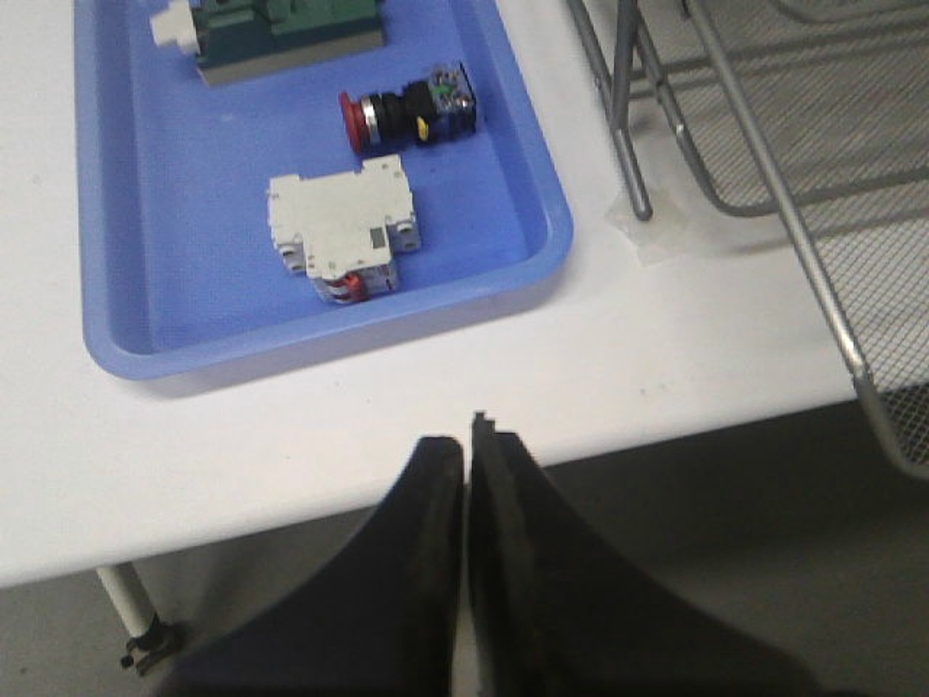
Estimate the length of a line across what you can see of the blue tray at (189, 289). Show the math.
Actual size ≈ 26.8 cm
Opposite edges: (80, 190), (555, 177)
Size in the image = √((555 − 80)² + (190 − 177)²) = 475 px
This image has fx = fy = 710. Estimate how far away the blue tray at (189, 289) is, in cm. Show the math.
Depth = focal length × actual size ÷ size in the image = 710 × 26.8 ÷ 475 = 40.1 cm
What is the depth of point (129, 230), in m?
0.413
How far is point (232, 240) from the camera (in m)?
0.419
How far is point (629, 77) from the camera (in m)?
0.391
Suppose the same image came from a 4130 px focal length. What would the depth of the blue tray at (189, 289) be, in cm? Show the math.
Depth = focal length × actual size ÷ size in the image = 4130 × 26.8 ÷ 475 = 233.0 cm
